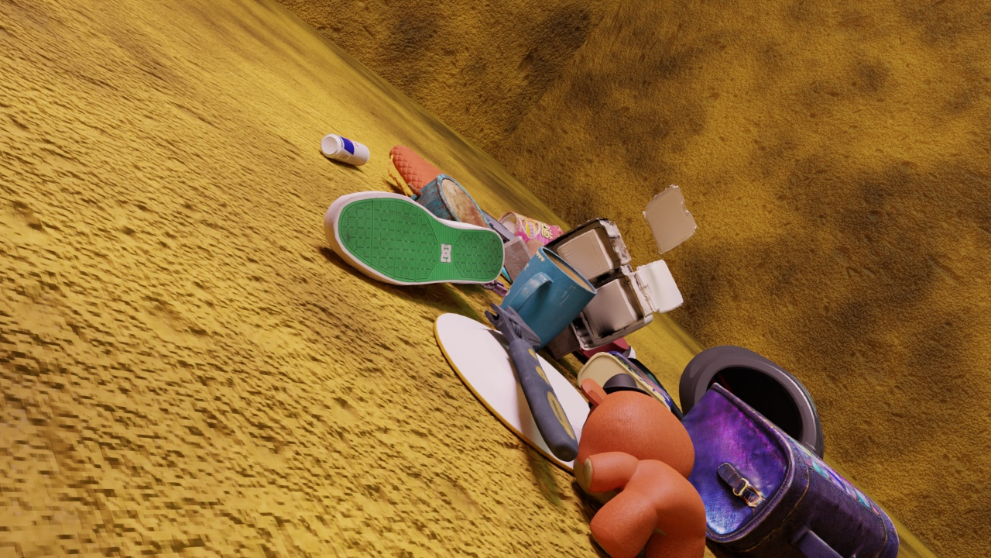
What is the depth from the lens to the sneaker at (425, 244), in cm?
71.9
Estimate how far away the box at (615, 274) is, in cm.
86.5
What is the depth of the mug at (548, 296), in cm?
80.9
